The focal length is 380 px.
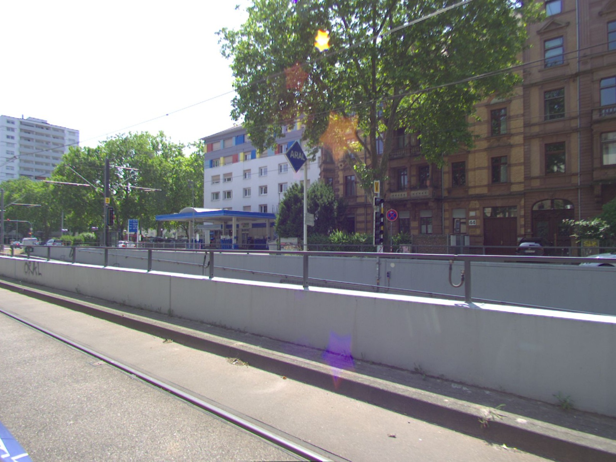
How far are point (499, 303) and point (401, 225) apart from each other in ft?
82.4

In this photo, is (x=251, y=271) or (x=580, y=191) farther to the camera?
(x=580, y=191)

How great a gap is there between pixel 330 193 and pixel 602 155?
1851 cm

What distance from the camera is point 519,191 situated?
28.1m

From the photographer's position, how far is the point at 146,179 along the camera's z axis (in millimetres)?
65964

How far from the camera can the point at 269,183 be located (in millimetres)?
56947

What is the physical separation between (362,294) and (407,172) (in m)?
21.2

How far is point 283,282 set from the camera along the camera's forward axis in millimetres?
15703

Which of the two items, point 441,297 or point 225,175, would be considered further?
point 225,175

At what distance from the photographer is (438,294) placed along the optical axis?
1169 centimetres

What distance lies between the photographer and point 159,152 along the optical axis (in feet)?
257

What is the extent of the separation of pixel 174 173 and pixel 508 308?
72.4 meters

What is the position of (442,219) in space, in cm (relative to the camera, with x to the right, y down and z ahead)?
(1087, -93, 3165)

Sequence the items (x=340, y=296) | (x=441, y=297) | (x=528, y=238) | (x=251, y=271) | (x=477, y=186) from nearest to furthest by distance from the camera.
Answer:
(x=441, y=297) < (x=340, y=296) < (x=251, y=271) < (x=528, y=238) < (x=477, y=186)

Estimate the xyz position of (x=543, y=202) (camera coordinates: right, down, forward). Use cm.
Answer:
(1915, -228, 3207)

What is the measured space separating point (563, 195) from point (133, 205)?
65.8 meters

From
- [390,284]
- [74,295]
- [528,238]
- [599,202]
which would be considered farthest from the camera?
[599,202]

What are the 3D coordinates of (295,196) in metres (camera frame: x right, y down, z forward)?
(-1.13, -3.00, 33.87)

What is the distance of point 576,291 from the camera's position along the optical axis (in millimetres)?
9579

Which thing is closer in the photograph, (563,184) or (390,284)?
(390,284)

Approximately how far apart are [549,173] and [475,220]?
5685mm

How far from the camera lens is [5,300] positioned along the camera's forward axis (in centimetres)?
949

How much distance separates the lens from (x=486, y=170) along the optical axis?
29.6m
